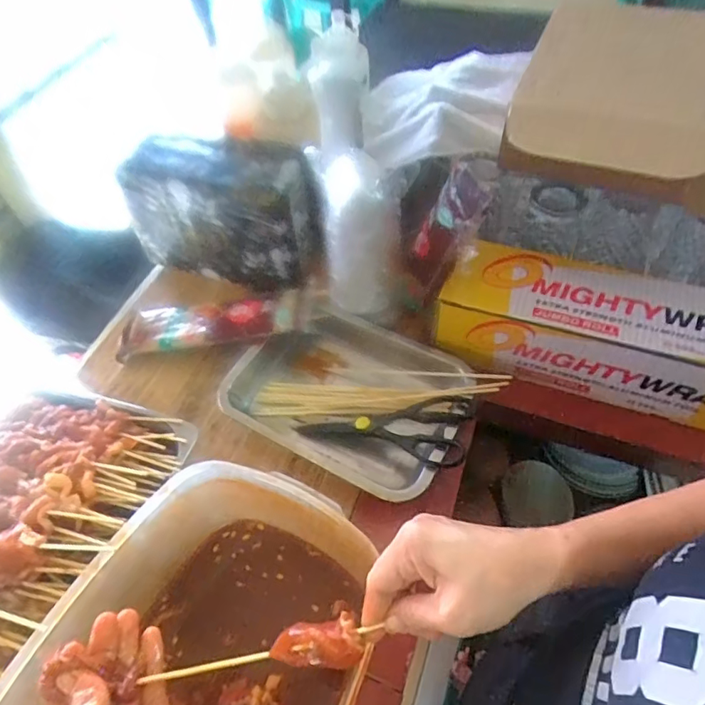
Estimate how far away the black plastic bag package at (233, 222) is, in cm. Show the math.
Endpoints: (128, 211), (323, 211)
True size ≈ 25.9 cm
Size in pixels = 323 − 128 = 195 px
Focal length ≈ 510 px
Distance from the camera = focal length × true size ÷ size in pixels = 510 × 25.9 ÷ 195 = 67.7 cm
